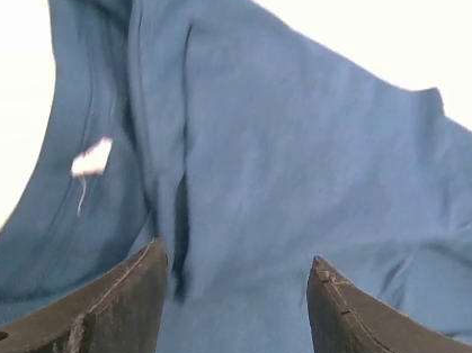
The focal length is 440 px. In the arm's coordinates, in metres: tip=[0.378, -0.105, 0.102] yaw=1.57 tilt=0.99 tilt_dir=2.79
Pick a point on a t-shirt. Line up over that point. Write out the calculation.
T-shirt: pixel (263, 154)
Going straight down, the gripper lands at: (163, 252)
Gap right in the image ≈ 0.057 m
Gap up in the image ≈ 0.054 m
Image right, in the arm's axes = (cos(yaw), sin(yaw)) = (cos(1.57), sin(1.57)) = (0.001, 1.000)
Image up, in the arm's axes = (-sin(yaw), cos(yaw)) = (-1.000, 0.001)
Move = gap right × image right + gap up × image up = 0.057 × (0.001, 1.000) + 0.054 × (-1.000, 0.001) = (-0.054, 0.057) m
Goal = tip + move = (0.378, -0.105) + (-0.054, 0.057) = (0.324, -0.048) m
Distance to move = √((-0.054)² + 0.057²) = 0.079 m
Lined up already (within 0.02 m)? 0.079 ≥ 0.02, so no
